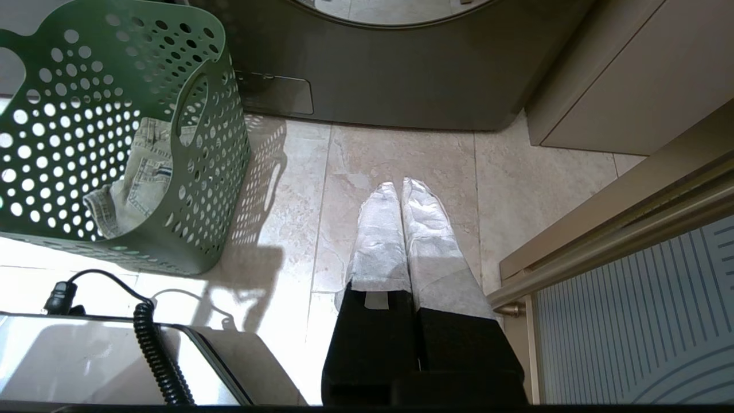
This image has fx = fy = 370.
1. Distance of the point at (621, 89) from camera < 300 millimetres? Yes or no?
No
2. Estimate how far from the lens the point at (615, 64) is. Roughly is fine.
603 millimetres
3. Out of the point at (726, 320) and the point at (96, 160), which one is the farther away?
The point at (96, 160)
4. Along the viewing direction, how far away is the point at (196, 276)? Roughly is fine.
693 millimetres
